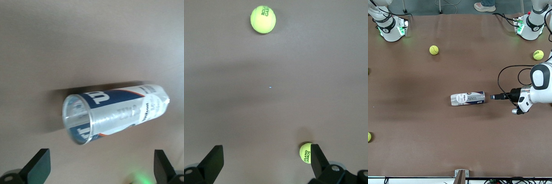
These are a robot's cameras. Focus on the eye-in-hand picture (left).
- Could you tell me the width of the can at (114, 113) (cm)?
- Approximately 6.8 cm.
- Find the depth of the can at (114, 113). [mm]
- It's roughly 268 mm from the lens.
